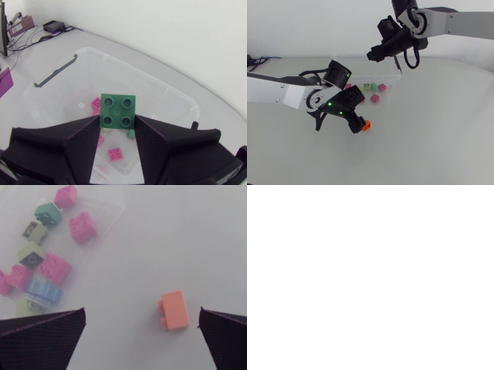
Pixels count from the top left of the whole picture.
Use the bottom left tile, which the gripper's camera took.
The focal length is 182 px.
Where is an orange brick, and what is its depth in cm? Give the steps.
Location: (173, 310)
Edges: (160, 312), (186, 308)
Span in the image = √((186 - 160)² + (312 - 308)²) = 26 px
Physical span ≈ 2.2 cm
Distance = focal length × physical span / span in the image = 182 × 2.2 / 26 = 15.4 cm
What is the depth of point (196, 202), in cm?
22.9
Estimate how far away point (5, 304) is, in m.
0.223
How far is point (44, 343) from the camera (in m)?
0.061
